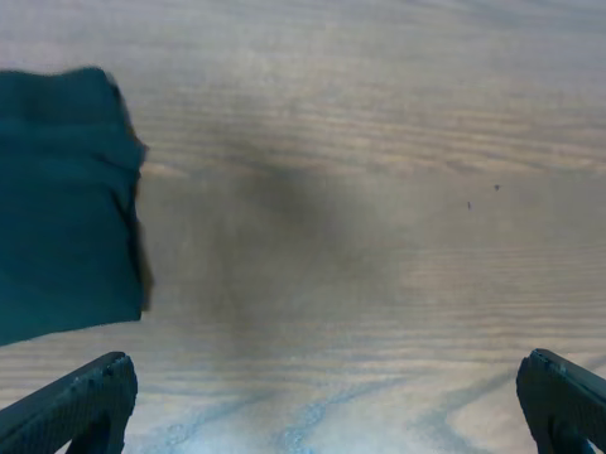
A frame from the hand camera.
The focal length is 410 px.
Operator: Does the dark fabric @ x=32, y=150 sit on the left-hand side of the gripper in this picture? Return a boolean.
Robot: true
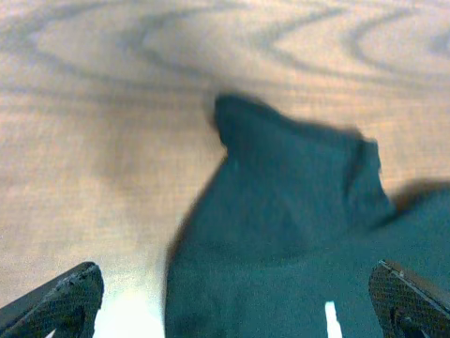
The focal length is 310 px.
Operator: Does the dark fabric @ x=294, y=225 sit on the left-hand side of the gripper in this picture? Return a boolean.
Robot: false
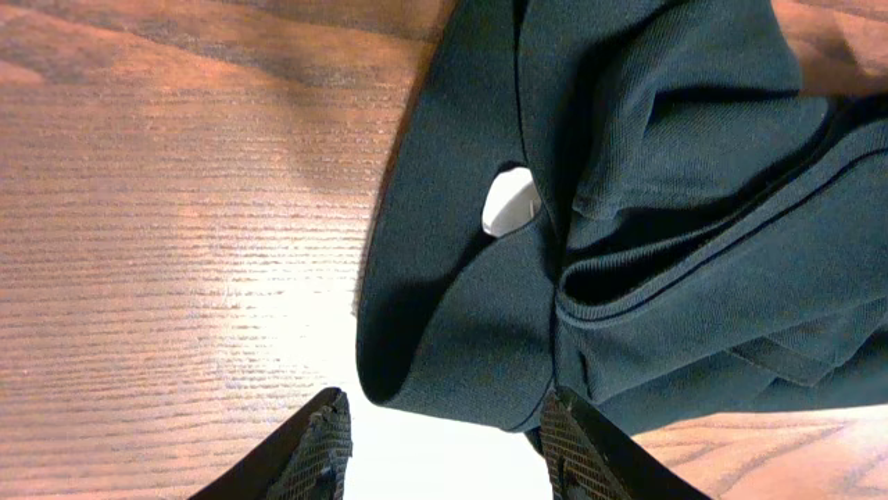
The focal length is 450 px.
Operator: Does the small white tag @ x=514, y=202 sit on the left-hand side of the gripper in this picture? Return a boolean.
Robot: false
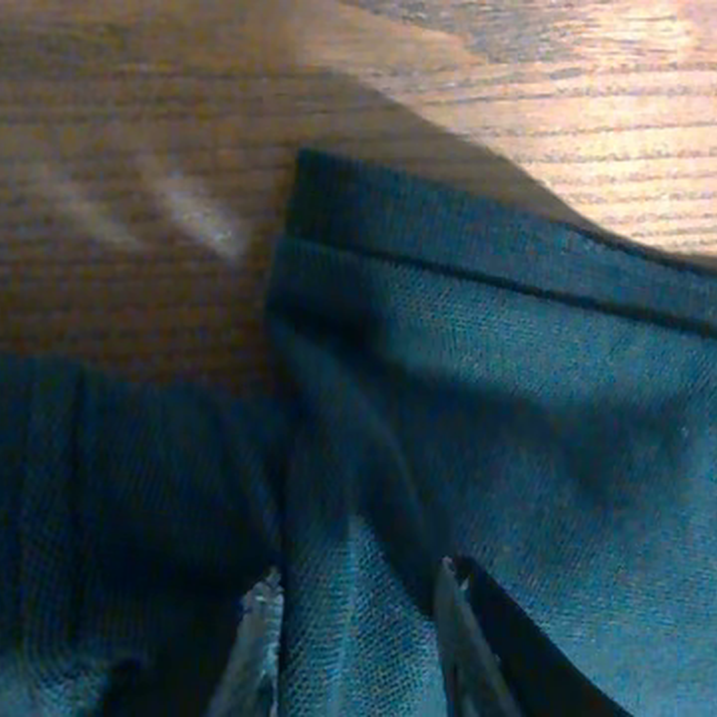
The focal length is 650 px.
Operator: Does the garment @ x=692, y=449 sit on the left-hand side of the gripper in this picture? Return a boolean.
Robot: false
